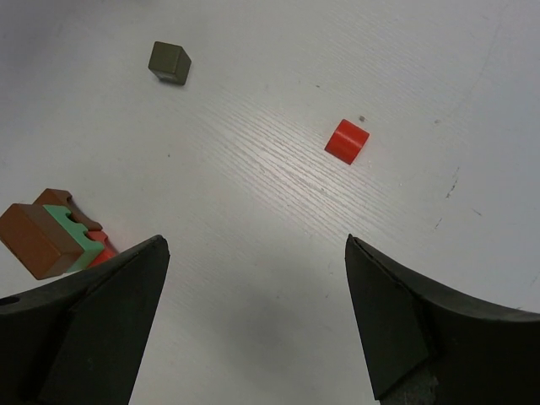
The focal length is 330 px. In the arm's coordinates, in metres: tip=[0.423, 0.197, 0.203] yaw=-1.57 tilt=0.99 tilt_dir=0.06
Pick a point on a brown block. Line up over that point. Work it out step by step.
Brown block: at (44, 246)
Going straight down, the gripper lands at: (278, 243)
Error right in the image ≈ -0.182 m
Error up in the image ≈ -0.006 m
Image right, in the arm's axes = (cos(yaw), sin(yaw)) = (cos(-1.57), sin(-1.57)) = (0.001, -1.000)
Image up, in the arm's axes = (-sin(yaw), cos(yaw)) = (1.000, 0.001)
Move = error right × image right + error up × image up = -0.182 × (0.001, -1.000) + (-0.006) × (1.000, 0.001) = (-0.006, 0.182) m
Target = tip + move = (0.423, 0.197) + (-0.006, 0.182) = (0.417, 0.379) m
Length of the move = √((-0.006)² + 0.182²) = 0.182 m
Lined up to begin with (within 0.02 m)? 0.182 ≥ 0.02, so no
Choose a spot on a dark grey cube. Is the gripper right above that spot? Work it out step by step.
Dark grey cube: at (170, 63)
Going straight down, the gripper lands at: (278, 243)
Error right in the image ≈ -0.107 m
Error up in the image ≈ 0.173 m
Image right, in the arm's axes = (cos(yaw), sin(yaw)) = (cos(-1.57), sin(-1.57)) = (0.001, -1.000)
Image up, in the arm's axes = (-sin(yaw), cos(yaw)) = (1.000, 0.001)
Move = error right × image right + error up × image up = -0.107 × (0.001, -1.000) + 0.173 × (1.000, 0.001) = (0.173, 0.107) m
Target = tip + move = (0.423, 0.197) + (0.173, 0.107) = (0.596, 0.304) m
Length of the move = √(0.173² + 0.107²) = 0.203 m
Lined up (within 0.02 m)? 0.203 ≥ 0.02, so no
